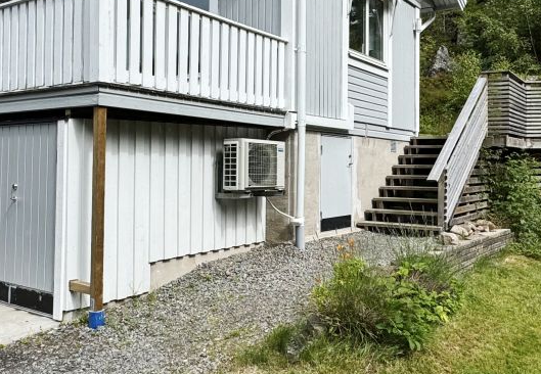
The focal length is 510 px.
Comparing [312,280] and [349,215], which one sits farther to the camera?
[349,215]

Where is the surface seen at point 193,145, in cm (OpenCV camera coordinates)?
(-85, -51, 602)

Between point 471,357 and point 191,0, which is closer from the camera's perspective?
point 471,357

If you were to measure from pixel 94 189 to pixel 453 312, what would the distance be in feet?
11.4

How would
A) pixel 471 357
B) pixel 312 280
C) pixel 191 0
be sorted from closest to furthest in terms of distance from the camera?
pixel 471 357 < pixel 312 280 < pixel 191 0

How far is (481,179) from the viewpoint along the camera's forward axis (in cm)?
903

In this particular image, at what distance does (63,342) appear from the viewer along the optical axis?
4473mm

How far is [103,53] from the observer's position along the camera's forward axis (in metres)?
4.61

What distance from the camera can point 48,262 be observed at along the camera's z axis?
16.6 feet

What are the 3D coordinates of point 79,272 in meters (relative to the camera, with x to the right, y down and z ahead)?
(-1.73, 0.76, 4.98)

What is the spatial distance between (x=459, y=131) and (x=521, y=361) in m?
4.48

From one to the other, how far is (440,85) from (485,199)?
9752 mm

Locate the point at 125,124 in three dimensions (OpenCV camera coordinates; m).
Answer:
(-1.41, -0.65, 5.20)

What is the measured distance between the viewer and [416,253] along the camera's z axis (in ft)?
17.9

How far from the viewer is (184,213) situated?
590 centimetres

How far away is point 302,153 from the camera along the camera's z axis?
268 inches

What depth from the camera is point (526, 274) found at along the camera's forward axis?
22.0 feet

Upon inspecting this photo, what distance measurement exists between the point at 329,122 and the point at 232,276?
2.84m

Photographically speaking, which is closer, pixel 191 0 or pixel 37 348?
pixel 37 348

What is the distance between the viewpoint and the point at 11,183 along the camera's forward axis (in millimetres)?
5463

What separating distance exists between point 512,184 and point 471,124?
158 centimetres

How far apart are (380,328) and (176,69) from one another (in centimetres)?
325

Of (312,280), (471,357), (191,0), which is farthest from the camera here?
(191,0)
